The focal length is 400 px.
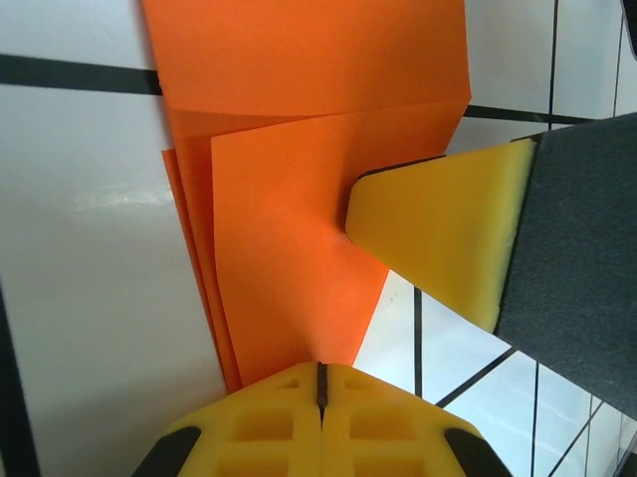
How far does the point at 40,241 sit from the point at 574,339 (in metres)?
0.087

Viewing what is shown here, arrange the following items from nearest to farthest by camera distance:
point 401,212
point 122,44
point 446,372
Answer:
1. point 122,44
2. point 401,212
3. point 446,372

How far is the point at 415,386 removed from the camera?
0.415ft

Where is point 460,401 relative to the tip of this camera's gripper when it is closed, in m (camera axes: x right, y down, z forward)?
(0.053, 0.026, 0.053)

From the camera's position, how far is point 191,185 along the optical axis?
0.072 meters

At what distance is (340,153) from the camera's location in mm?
94

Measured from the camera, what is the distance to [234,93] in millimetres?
75

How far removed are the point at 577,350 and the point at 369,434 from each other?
0.039 m

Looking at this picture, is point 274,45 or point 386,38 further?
point 386,38

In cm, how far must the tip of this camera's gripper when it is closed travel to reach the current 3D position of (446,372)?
6.4

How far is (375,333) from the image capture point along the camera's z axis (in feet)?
0.363

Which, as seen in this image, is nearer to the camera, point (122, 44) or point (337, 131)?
point (122, 44)

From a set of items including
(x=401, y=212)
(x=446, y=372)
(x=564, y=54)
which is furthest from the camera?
(x=564, y=54)

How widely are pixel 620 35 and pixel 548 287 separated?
24.5cm

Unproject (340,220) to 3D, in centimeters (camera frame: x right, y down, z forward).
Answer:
(0.6, -0.5, 9.6)

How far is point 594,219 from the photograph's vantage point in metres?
0.064

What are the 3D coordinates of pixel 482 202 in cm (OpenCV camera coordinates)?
(3.0, -0.7, 7.0)

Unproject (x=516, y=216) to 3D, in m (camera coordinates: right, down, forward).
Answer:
(0.035, -0.004, 0.068)

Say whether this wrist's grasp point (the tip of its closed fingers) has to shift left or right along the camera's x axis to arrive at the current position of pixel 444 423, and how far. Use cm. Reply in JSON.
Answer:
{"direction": "right", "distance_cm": 2.0}

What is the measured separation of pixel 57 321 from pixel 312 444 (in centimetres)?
4.4

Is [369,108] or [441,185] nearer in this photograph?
[441,185]

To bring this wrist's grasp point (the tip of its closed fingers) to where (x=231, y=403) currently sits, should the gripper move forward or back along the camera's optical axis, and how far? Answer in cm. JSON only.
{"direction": "back", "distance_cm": 2.2}

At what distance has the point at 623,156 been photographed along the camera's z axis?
2.45 inches

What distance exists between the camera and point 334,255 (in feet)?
0.315

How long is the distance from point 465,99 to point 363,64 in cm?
4.6

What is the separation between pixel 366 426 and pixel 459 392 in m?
0.088

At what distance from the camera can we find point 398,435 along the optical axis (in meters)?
0.071
